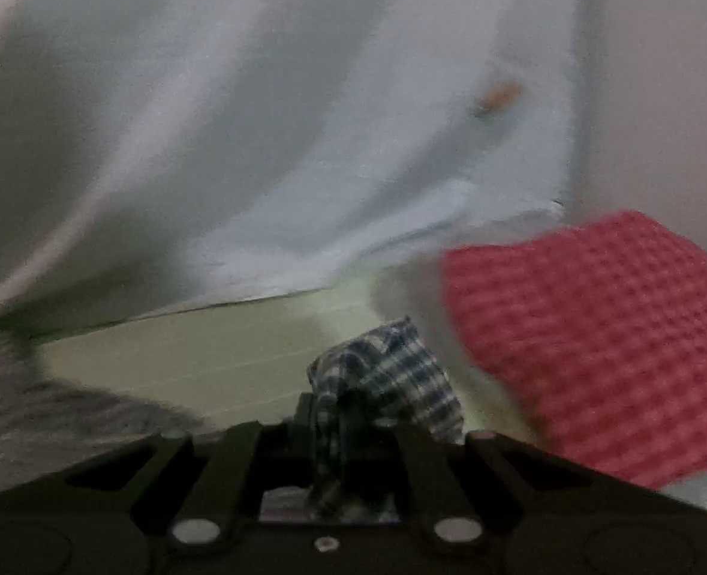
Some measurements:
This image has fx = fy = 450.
**the camera and the folded red checked cloth located at [622, 338] less than 6.4 inches apart? (yes/no)**
No

**How far away does the surface at [205, 180] sit from the point where this was shot? Answer in inches.**
It's roughly 14 inches from the lens.

**The surface at [638, 60] vs the surface at [650, 392], which is nearer the lens?**
It's the surface at [650, 392].

